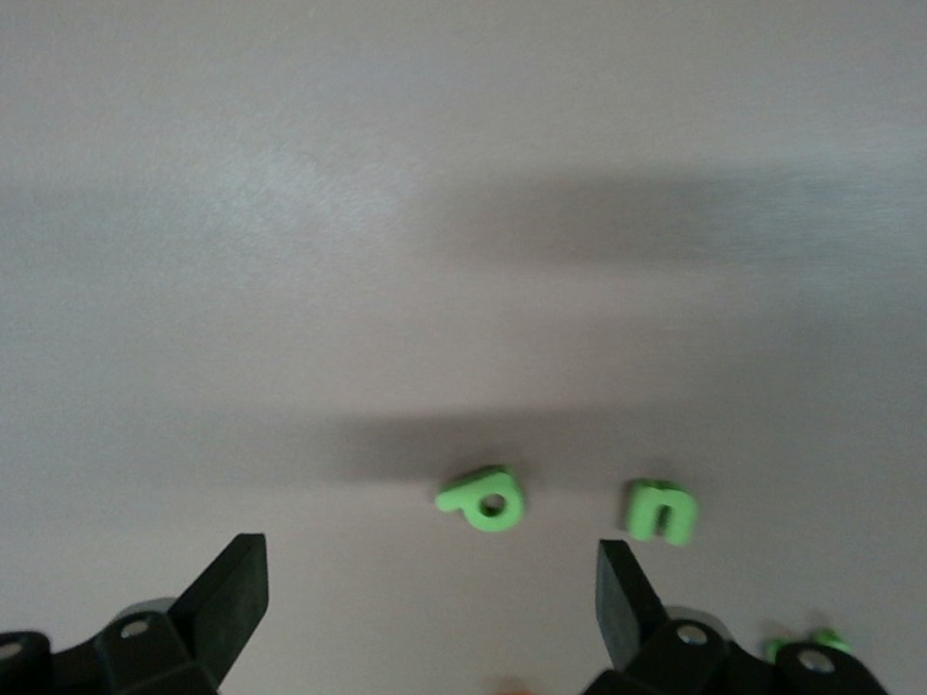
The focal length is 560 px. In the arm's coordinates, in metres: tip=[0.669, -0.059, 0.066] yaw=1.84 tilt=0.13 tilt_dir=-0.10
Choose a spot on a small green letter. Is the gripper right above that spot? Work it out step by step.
Small green letter: pixel (487, 495)
Going straight down, the gripper lands at: (450, 469)
Error right in the picture: about 0.015 m
Error up in the picture: about -0.012 m
Picture right, in the arm's axes = (cos(yaw), sin(yaw)) = (cos(1.84), sin(1.84)) = (-0.266, 0.964)
Picture up, in the arm's axes = (-sin(yaw), cos(yaw)) = (-0.964, -0.266)
Move = error right * picture right + error up * picture up = 0.015 * (-0.266, 0.964) + (-0.012) * (-0.964, -0.266) = (0.008, 0.018) m
Target = tip + move = (0.669, -0.059) + (0.008, 0.018) = (0.677, -0.041) m
Length of the move = sqrt(0.008^2 + 0.018^2) = 0.01970 m
Lined up (within 0.02 m)? 0.01970 < 0.02, so yes
